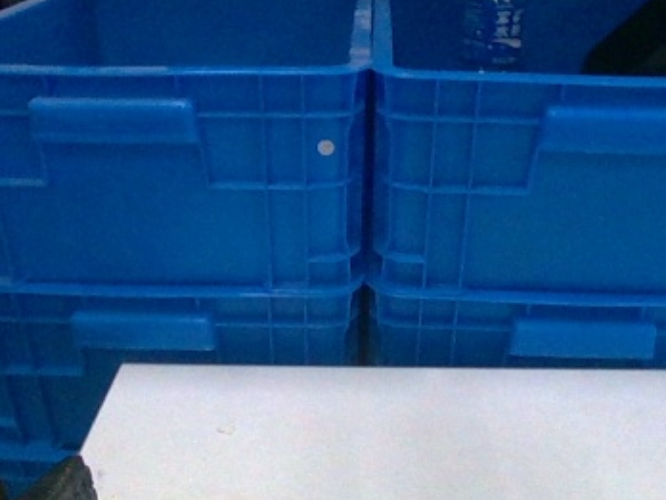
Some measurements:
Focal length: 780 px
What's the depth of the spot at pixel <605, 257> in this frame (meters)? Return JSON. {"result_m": 0.536}
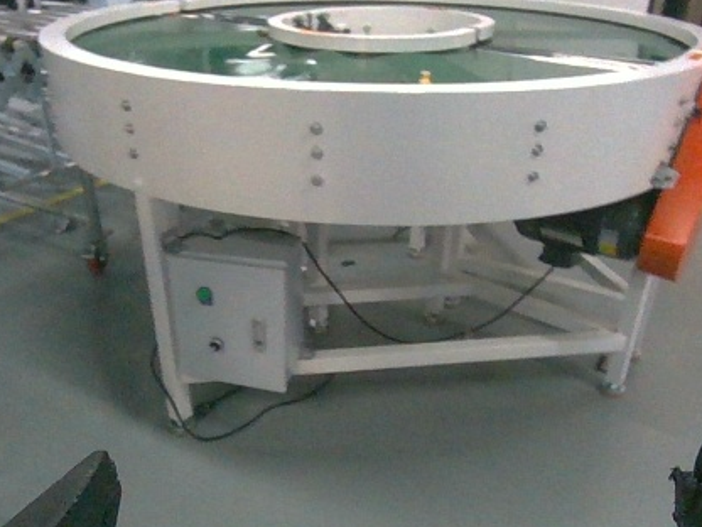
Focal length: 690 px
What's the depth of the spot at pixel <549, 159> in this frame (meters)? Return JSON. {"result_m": 1.220}
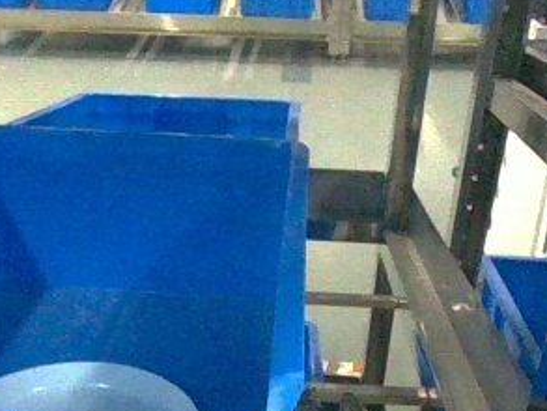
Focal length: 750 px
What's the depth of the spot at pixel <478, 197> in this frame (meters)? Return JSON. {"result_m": 1.095}
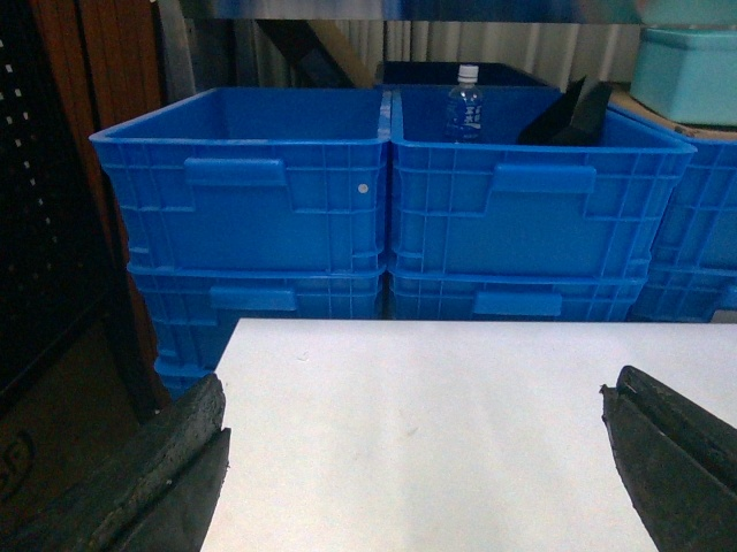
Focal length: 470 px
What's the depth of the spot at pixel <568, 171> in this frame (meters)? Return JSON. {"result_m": 0.470}
